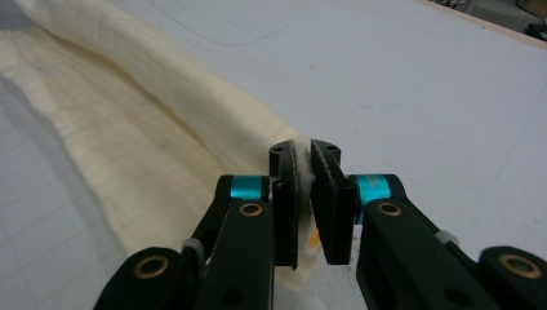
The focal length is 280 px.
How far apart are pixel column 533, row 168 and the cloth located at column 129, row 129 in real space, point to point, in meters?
0.250 meters

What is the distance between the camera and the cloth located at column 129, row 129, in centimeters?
17.2 centimeters

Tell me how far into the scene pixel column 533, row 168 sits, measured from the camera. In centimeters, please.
17.2 centimeters

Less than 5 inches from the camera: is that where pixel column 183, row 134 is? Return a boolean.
false

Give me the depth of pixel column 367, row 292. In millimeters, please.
71 millimeters

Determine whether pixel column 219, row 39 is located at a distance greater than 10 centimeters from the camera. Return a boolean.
true

